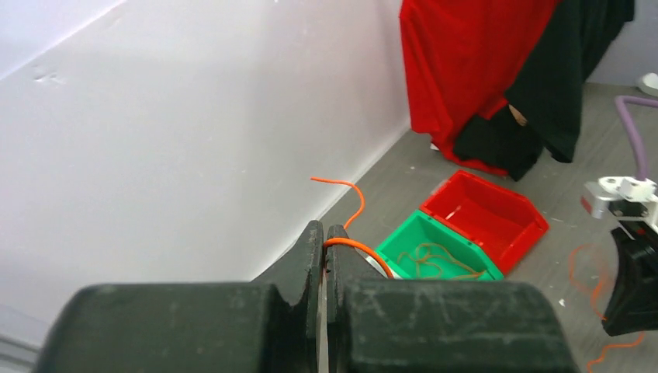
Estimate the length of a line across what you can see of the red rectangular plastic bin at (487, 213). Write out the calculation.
Real size ≈ 18.5 cm
Opposite edges: (445, 182), (530, 247)
Size in the image = sqrt((530 - 445)^2 + (247 - 182)^2) = 107 px
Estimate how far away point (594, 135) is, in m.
0.67
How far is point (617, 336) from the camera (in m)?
0.46
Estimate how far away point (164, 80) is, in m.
0.57
